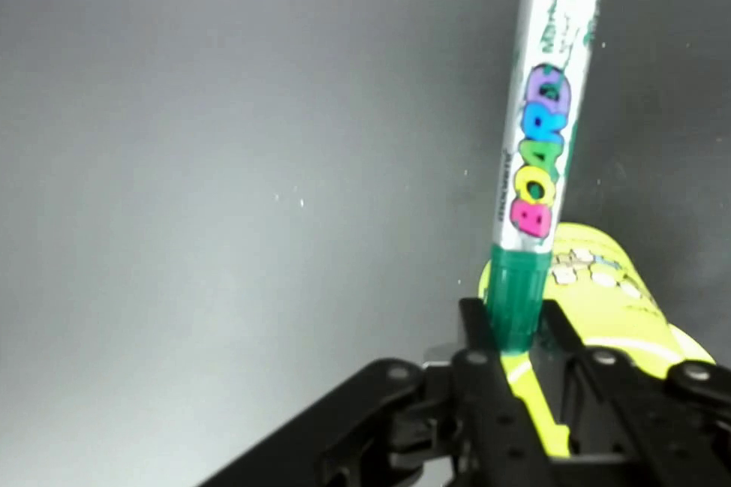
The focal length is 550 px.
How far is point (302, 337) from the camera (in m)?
0.334
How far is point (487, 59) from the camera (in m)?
0.244
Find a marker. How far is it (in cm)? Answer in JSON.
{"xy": [548, 103], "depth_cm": 12.6}
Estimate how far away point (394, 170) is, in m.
0.273
